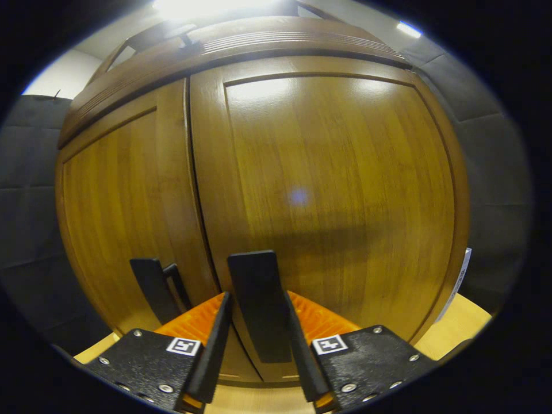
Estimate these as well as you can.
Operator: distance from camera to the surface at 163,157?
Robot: 130 millimeters.
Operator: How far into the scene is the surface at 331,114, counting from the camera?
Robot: 129 millimeters.
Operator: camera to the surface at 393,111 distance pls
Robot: 128 millimeters.
